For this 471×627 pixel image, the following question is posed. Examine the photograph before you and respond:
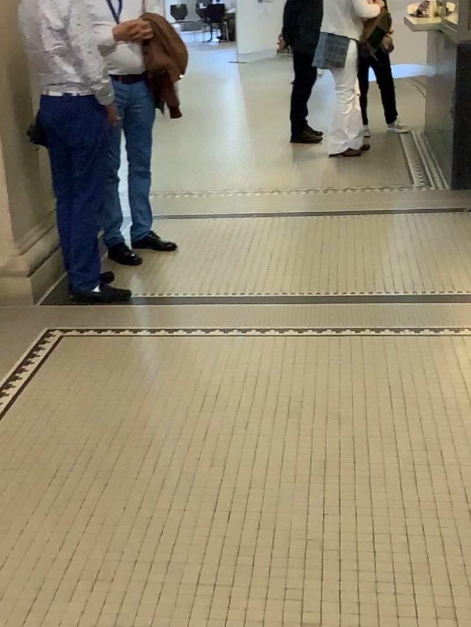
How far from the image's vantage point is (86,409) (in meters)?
3.47

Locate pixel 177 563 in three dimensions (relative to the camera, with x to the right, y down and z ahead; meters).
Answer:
(-0.15, 0.66, 2.53)

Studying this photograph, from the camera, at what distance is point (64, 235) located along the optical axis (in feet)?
14.9

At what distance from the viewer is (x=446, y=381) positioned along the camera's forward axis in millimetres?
3590

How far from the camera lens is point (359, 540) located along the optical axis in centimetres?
261

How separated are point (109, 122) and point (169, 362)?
4.20 ft

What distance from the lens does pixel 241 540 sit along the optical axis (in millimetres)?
2623

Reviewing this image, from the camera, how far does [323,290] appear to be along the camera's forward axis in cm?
462

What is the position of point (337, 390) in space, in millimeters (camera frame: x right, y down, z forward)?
(369, 281, 3550)

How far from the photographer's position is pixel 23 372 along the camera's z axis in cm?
382

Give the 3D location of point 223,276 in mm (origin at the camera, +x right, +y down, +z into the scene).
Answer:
(-62, -183, 4847)

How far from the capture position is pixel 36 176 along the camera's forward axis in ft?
16.3

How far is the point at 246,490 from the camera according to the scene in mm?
2877
